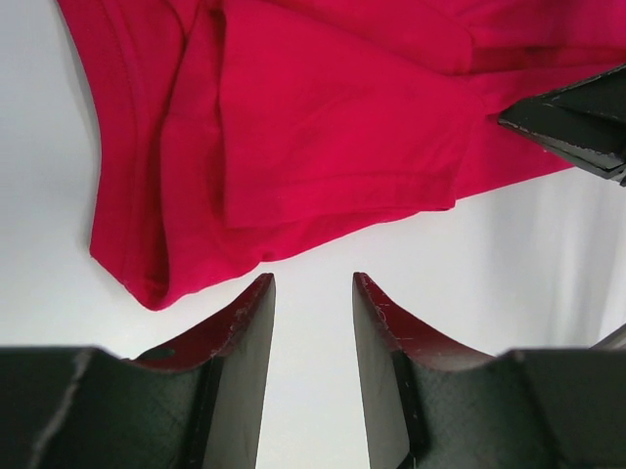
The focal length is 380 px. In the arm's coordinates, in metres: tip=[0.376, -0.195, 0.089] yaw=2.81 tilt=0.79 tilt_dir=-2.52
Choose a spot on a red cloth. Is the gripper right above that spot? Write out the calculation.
Red cloth: pixel (270, 127)
Going straight down, the gripper lands at: (248, 239)
Error right in the image ≈ 0.013 m
Error up in the image ≈ 0.057 m
Image right, in the arm's axes = (cos(yaw), sin(yaw)) = (cos(2.81), sin(2.81)) = (-0.946, 0.326)
Image up, in the arm's axes = (-sin(yaw), cos(yaw)) = (-0.326, -0.946)
Move = error right × image right + error up × image up = 0.013 × (-0.946, 0.326) + 0.057 × (-0.326, -0.946) = (-0.031, -0.050) m
Goal = tip + move = (0.376, -0.195) + (-0.031, -0.050) = (0.345, -0.245) m
Length of the move = √((-0.031)² + (-0.050)²) = 0.059 m
Lined up (within 0.02 m)? 0.059 ≥ 0.02, so no
